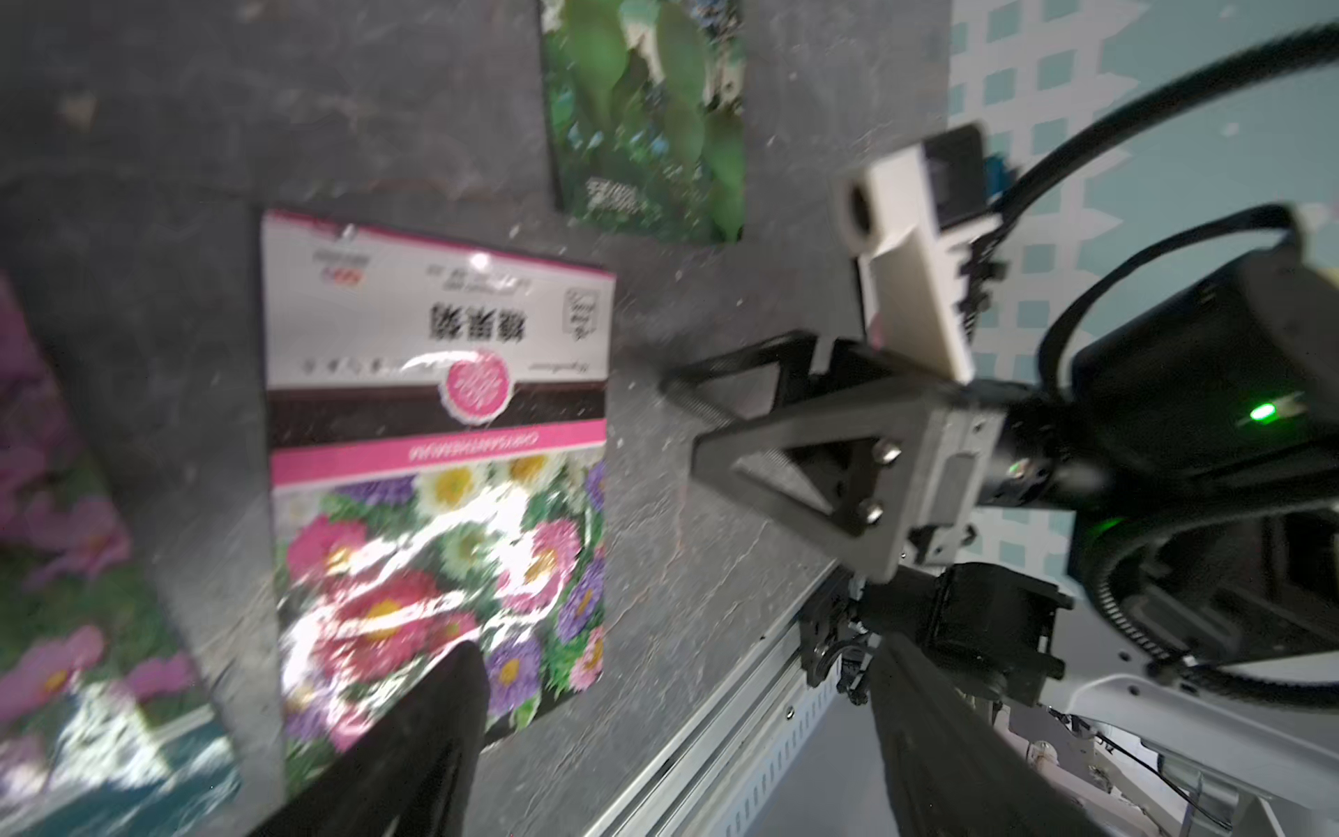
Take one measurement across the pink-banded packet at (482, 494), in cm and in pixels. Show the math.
Physical span ≈ 11.2 cm
Opposite edges: (272, 501), (603, 491)
Span in the image = √((603 − 272)² + (501 − 491)²) = 331 px
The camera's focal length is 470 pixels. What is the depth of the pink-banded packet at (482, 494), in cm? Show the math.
Distance = focal length × physical span / span in the image = 470 × 11.2 / 331 = 15.9 cm
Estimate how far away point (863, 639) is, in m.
0.427
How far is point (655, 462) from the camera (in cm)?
23.5
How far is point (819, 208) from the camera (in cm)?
33.3
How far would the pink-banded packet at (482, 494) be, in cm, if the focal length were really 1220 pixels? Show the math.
Distance = focal length × physical span / span in the image = 1220 × 11.2 / 331 = 41.3 cm
